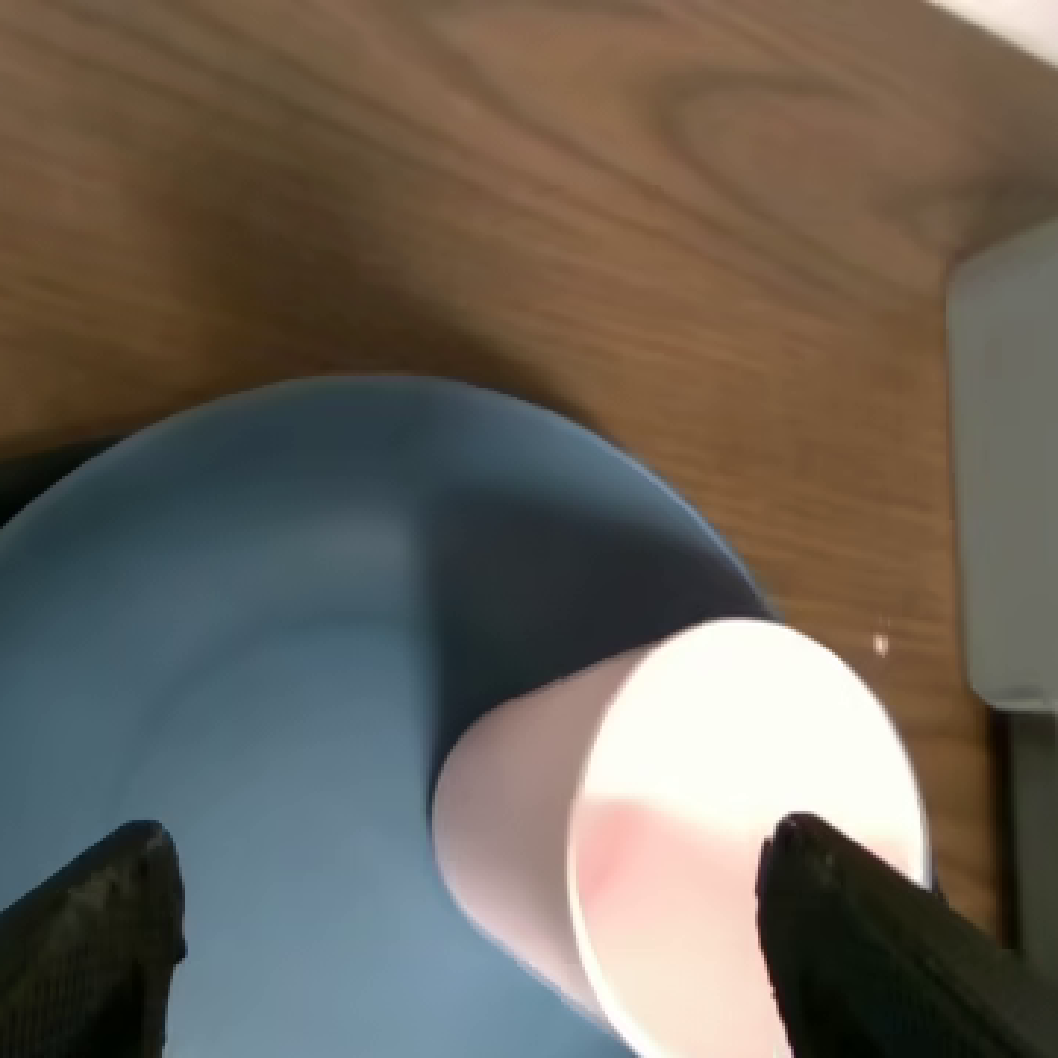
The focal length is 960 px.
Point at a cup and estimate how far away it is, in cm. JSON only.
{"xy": [771, 747], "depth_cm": 18.2}
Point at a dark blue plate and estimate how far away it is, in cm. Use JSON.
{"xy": [354, 553], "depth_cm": 22.6}
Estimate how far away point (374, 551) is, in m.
0.23
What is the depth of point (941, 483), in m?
0.33
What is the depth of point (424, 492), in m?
0.22
